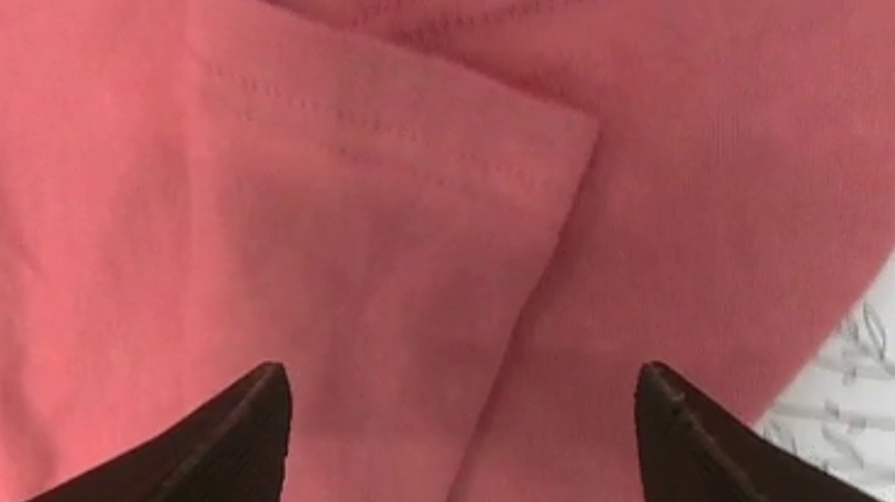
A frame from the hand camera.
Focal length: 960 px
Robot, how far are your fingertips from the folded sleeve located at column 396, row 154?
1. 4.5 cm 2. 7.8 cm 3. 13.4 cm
1
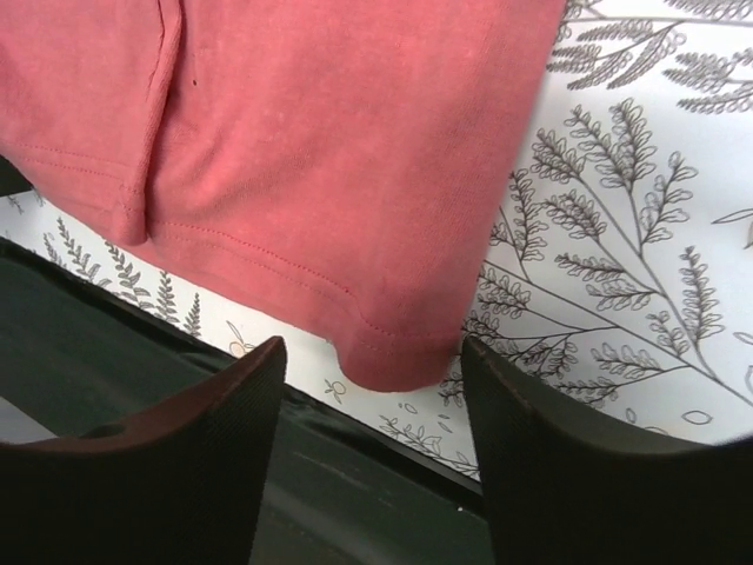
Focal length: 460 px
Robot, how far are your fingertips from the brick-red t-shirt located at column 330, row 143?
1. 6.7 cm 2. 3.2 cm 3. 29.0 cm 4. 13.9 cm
1
